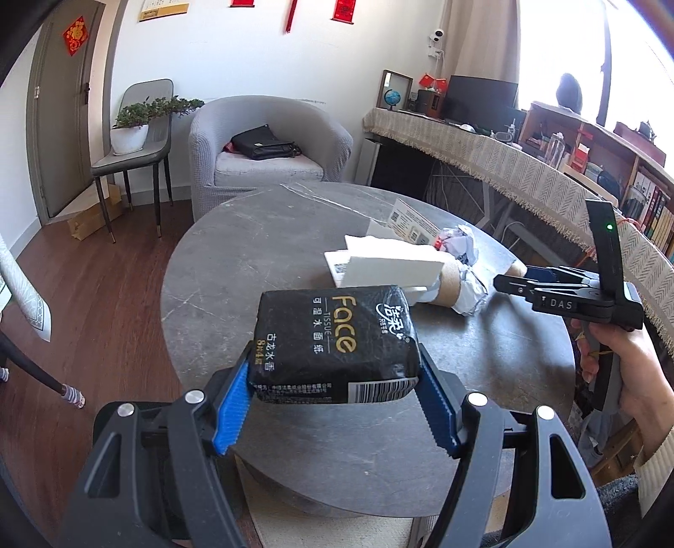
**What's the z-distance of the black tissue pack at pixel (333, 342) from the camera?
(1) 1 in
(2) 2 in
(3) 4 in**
(3) 4 in

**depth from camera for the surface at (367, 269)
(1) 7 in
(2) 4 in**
(1) 7 in

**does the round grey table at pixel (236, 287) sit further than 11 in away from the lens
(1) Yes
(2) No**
(2) No

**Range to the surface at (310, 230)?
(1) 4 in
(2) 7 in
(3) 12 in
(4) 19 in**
(3) 12 in

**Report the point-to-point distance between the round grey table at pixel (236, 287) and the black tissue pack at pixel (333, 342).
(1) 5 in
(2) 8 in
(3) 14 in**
(1) 5 in

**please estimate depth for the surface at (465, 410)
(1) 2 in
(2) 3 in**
(2) 3 in

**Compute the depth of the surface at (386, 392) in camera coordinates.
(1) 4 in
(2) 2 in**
(1) 4 in

